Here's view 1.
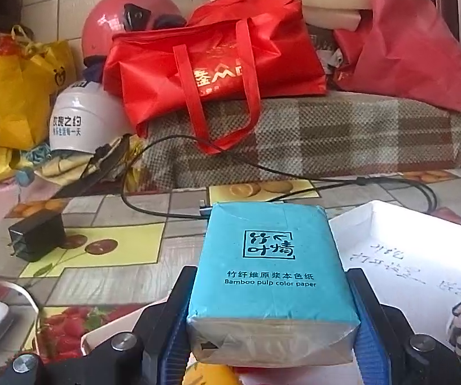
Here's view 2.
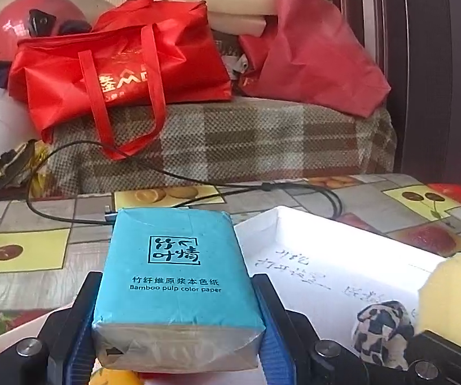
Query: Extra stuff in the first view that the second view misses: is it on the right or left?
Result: left
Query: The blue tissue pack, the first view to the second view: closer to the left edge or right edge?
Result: left edge
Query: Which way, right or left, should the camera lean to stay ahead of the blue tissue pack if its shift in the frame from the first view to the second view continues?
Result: left
